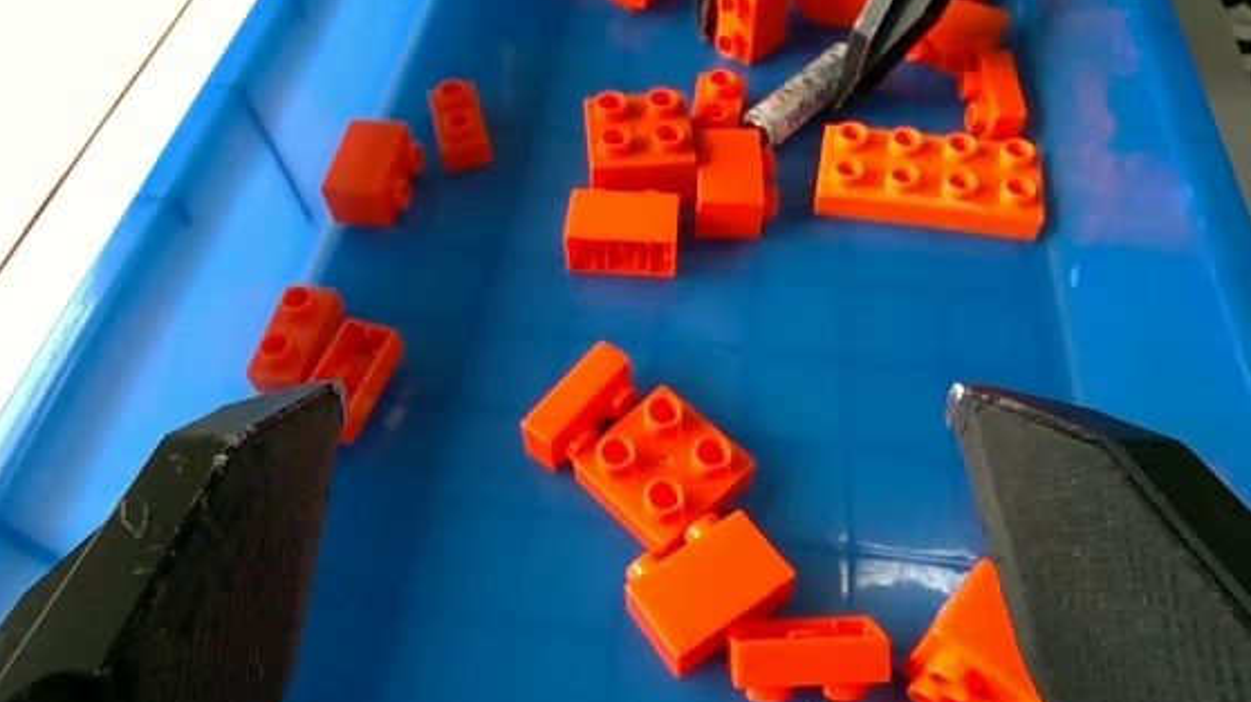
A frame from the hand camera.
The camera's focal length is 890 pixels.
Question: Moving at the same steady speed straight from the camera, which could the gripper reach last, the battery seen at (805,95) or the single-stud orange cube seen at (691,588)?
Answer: the battery

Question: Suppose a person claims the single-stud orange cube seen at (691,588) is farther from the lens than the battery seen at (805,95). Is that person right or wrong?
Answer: wrong

